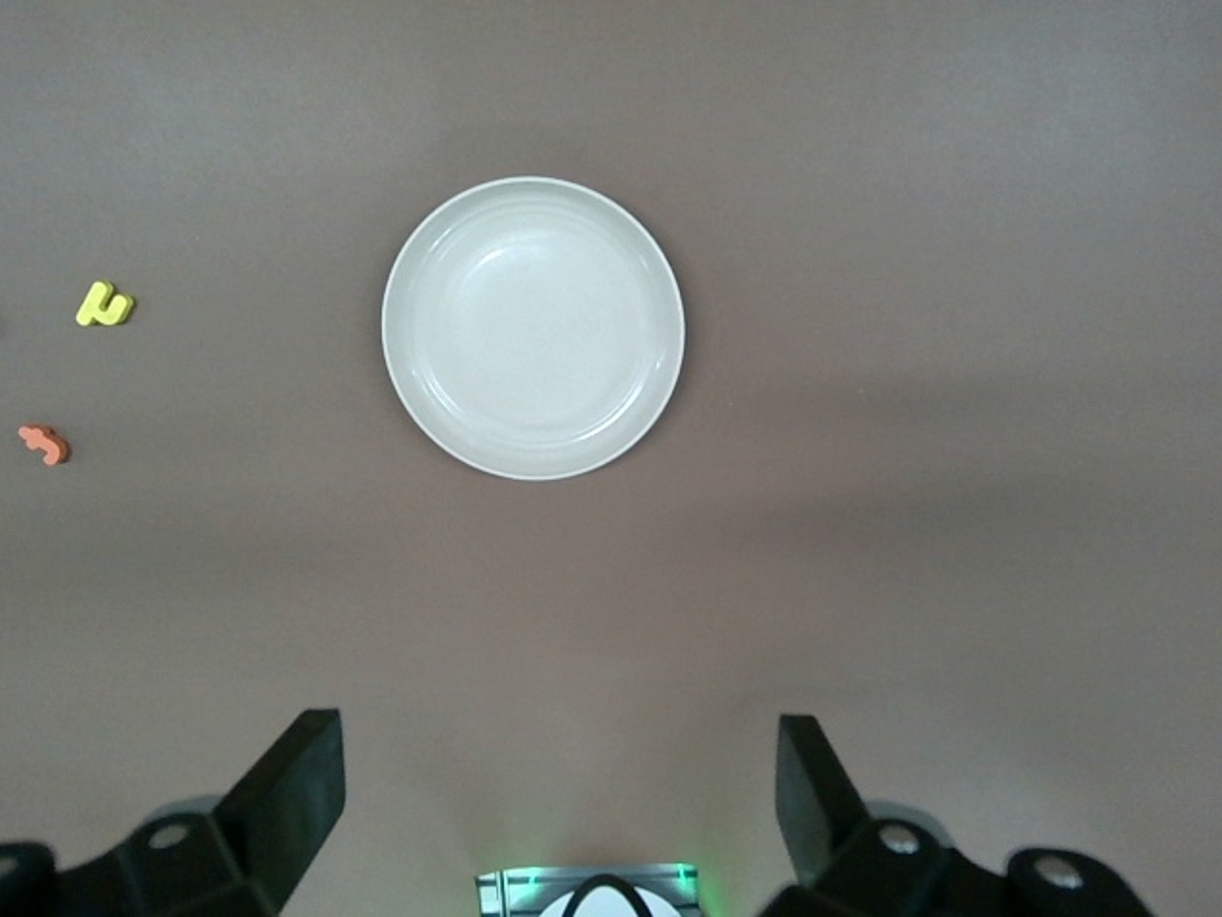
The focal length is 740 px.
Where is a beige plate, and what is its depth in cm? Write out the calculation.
Pixel: (533, 327)
Opposite edges: (532, 176), (532, 480)
Span in the image = 480 − 176 = 304 px
Actual span ≈ 20.0 cm
Distance from the camera = focal length × actual span ÷ span in the image = 740 × 20.0 ÷ 304 = 48.7 cm
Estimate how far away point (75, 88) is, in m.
0.46
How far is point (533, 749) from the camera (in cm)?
61.1
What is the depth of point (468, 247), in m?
0.49
